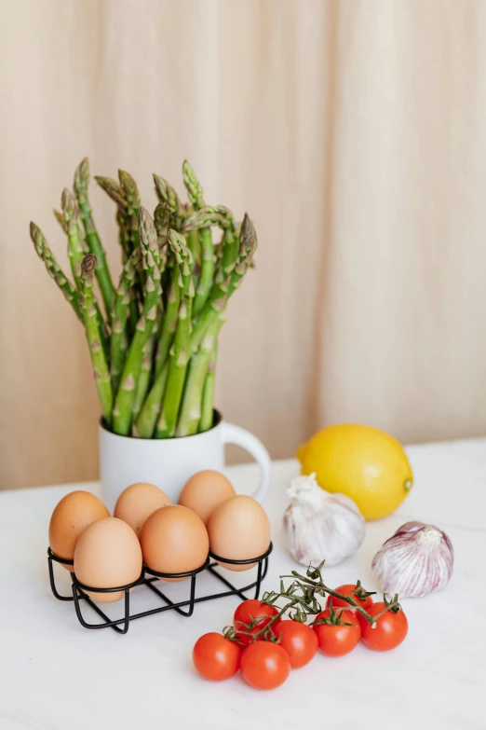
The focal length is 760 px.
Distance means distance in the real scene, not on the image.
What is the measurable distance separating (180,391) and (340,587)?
0.28m

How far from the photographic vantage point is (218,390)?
1.28 metres

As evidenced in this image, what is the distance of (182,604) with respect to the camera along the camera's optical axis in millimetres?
685

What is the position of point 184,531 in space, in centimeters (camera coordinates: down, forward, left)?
(14, 65, 5)

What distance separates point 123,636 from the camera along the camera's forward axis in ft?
2.16

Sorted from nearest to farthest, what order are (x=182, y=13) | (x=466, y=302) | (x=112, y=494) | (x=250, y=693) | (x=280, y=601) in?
(x=250, y=693) → (x=280, y=601) → (x=112, y=494) → (x=182, y=13) → (x=466, y=302)

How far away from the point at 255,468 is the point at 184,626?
1.34ft

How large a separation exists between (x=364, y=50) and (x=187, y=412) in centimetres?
64

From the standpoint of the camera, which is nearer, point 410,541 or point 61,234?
point 410,541

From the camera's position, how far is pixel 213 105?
113 centimetres

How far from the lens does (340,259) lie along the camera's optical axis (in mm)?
1211

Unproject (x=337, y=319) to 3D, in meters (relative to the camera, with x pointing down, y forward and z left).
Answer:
(-0.07, 1.24, -0.15)

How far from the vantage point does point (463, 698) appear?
59 cm

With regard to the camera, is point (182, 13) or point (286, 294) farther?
point (286, 294)

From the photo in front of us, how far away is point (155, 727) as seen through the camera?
545 mm

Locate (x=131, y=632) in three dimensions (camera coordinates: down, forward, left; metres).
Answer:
(0.23, 0.66, 0.10)

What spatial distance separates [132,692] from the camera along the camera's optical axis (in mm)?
583

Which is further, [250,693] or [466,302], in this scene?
[466,302]

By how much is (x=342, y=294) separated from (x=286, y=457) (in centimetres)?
32

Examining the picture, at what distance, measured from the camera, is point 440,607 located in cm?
71

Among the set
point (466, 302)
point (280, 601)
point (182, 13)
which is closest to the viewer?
point (280, 601)

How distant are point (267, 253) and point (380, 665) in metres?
0.79

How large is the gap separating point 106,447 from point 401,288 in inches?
25.7
